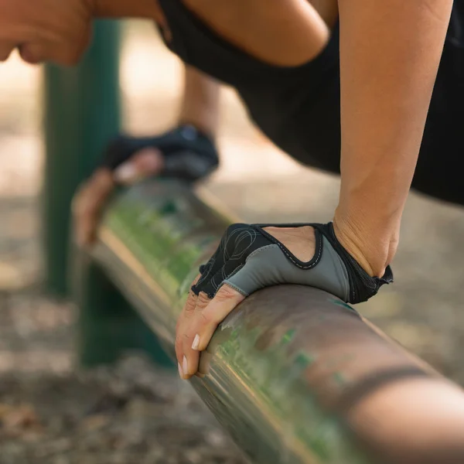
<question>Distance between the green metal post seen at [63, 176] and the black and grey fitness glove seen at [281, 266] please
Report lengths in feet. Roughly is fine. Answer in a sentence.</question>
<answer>The green metal post seen at [63, 176] and the black and grey fitness glove seen at [281, 266] sit about 3 ft from each other.</answer>
